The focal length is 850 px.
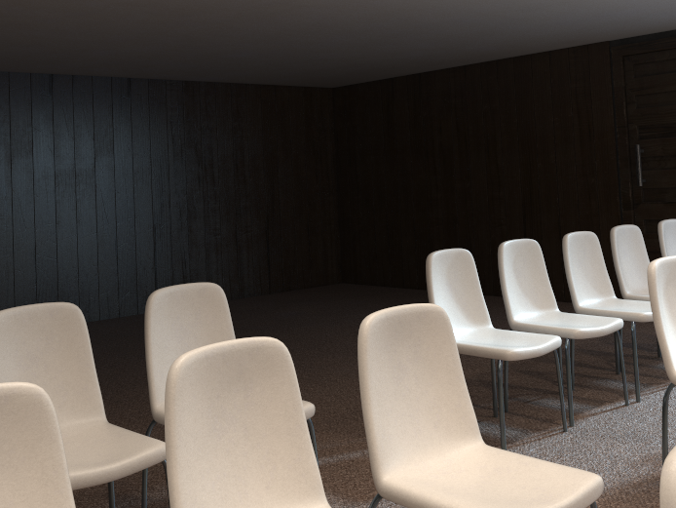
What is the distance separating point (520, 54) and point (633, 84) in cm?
120

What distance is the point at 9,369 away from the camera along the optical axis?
2935mm

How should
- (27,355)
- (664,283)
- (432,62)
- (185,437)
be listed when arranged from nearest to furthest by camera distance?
(185,437)
(27,355)
(664,283)
(432,62)

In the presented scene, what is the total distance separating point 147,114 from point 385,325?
22.8 feet

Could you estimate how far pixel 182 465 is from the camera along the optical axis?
1989 millimetres

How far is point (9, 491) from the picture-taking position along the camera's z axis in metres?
1.80

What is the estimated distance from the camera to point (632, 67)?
25.2ft

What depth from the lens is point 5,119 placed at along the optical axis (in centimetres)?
791

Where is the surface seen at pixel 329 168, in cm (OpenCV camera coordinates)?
(-10, -108, 1067)

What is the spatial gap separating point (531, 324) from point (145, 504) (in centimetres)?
228

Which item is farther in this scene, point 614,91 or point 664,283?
point 614,91

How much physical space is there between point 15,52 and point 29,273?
7.51 ft

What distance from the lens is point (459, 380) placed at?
2.67 meters

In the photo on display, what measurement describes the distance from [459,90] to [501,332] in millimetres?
5183

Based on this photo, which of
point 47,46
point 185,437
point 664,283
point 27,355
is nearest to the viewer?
point 185,437

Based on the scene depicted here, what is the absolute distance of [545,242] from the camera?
857 centimetres

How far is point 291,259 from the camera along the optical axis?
33.8ft

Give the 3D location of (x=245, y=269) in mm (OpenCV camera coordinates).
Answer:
(-1054, 167, 9864)

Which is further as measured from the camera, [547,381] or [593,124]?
[593,124]

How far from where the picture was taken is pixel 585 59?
315 inches

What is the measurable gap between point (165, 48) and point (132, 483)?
4.15 metres

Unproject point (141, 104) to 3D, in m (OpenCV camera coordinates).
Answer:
(-2.08, -1.57, 8.87)

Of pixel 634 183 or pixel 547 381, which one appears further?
pixel 634 183
